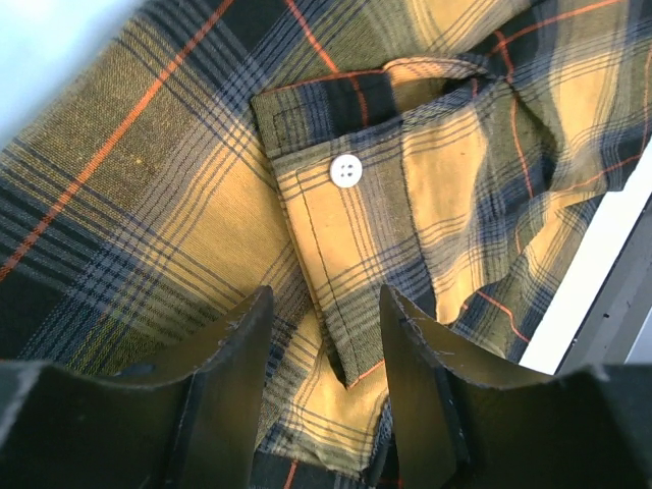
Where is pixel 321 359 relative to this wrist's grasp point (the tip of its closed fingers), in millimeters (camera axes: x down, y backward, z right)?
(28, -9, -5)

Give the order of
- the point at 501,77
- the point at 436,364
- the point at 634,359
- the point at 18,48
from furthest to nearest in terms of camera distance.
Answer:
the point at 634,359 → the point at 501,77 → the point at 18,48 → the point at 436,364

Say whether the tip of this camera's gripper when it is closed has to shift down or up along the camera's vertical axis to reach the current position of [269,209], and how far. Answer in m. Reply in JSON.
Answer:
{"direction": "up", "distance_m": 0.030}

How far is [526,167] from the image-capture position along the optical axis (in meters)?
0.22

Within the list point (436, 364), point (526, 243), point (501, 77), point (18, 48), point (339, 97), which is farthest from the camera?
point (526, 243)

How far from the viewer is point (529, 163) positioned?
0.712 feet

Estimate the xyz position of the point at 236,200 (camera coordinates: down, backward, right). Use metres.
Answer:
(-0.014, -0.127, -0.032)

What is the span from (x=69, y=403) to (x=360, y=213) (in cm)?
12.1

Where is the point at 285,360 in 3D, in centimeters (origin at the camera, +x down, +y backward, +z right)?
(4.3, -14.7, -1.9)

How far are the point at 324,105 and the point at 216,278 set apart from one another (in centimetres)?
6.9

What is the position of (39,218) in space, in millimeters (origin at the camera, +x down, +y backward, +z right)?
(-6, -97, -75)

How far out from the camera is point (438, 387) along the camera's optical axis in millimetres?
70

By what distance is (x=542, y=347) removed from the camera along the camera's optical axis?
0.31 metres

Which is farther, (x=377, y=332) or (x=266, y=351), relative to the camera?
(x=377, y=332)

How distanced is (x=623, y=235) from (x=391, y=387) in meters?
0.36

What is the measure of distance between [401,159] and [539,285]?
0.556ft

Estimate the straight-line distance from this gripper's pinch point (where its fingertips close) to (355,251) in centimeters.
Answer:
1.8

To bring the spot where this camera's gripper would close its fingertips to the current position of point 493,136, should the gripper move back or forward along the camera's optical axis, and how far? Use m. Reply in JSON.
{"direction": "forward", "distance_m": 0.042}

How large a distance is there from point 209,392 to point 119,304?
5.5 centimetres

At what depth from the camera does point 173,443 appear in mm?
58

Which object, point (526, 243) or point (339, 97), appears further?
point (526, 243)

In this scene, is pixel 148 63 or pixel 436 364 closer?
pixel 436 364

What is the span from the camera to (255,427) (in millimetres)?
113

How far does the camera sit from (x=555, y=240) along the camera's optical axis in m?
0.27

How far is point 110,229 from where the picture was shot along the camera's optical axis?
0.349ft

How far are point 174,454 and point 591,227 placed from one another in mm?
349

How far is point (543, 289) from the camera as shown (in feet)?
0.89
